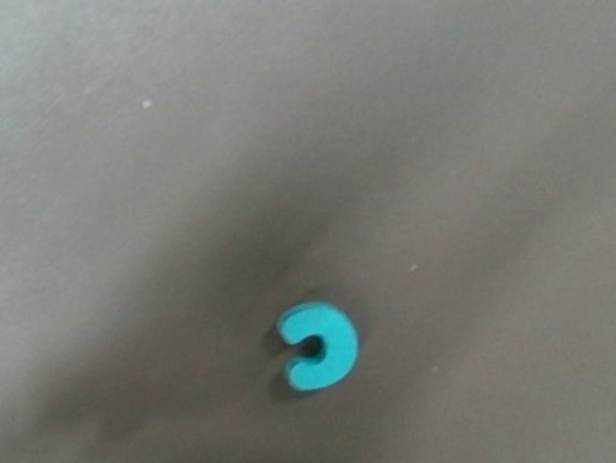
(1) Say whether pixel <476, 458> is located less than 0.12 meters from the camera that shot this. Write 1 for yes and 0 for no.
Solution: 0
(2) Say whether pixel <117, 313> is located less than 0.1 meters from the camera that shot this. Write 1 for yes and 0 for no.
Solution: 0
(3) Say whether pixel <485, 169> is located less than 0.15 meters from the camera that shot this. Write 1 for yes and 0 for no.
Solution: 0
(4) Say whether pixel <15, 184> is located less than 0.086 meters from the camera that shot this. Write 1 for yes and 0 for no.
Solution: 0
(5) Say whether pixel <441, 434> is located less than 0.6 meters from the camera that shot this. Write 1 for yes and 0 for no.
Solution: 1
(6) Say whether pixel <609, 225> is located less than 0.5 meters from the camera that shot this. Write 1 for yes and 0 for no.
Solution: 1
